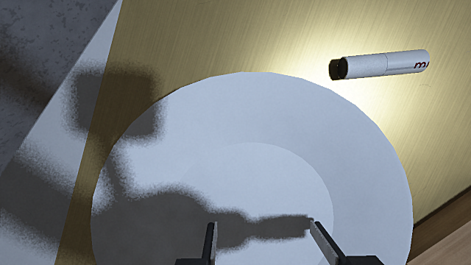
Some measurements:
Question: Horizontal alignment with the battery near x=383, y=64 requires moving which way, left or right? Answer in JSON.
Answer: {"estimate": "right"}

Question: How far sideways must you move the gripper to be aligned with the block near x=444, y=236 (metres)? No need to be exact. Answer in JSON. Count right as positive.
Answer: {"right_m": 0.12}

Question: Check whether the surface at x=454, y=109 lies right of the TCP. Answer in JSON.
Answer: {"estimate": true}

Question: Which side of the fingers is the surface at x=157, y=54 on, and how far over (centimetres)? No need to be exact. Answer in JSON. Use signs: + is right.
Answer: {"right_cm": -7}

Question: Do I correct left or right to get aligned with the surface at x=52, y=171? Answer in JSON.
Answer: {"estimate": "left"}

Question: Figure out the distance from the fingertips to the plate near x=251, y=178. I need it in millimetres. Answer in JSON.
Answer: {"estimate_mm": 35}

